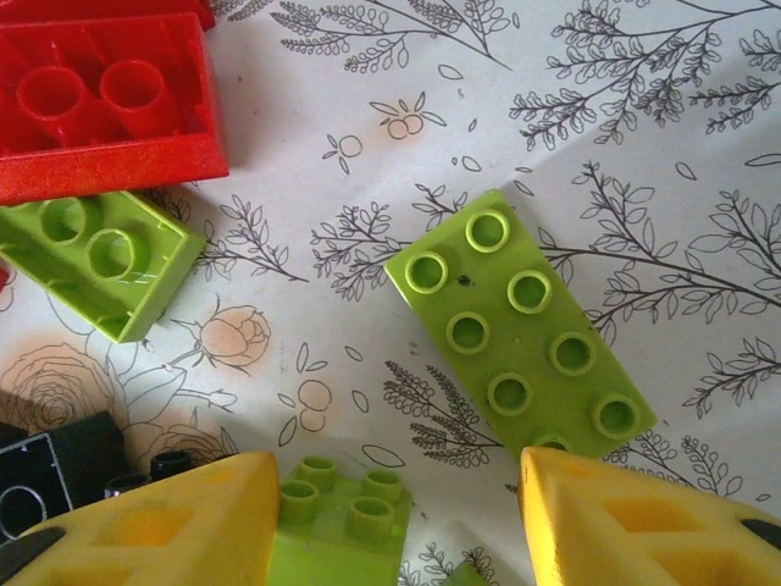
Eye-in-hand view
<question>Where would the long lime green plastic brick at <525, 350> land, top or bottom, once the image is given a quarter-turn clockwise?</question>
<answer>Bottom.</answer>
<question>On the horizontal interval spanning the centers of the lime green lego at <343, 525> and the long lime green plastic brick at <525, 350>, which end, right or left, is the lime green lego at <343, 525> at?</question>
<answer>Left.</answer>
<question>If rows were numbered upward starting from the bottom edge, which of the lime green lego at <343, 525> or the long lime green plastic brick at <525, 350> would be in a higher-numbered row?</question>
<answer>The long lime green plastic brick.</answer>
